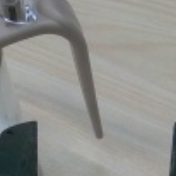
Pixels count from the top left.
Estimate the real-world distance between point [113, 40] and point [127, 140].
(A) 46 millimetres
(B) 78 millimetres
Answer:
B
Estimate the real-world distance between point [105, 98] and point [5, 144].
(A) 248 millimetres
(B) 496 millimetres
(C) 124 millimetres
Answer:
C
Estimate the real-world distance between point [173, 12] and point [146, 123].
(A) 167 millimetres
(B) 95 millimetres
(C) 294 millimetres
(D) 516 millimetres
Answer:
B
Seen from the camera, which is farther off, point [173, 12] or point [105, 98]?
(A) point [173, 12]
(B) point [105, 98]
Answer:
A
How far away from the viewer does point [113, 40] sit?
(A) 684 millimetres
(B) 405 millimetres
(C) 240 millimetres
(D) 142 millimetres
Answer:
C
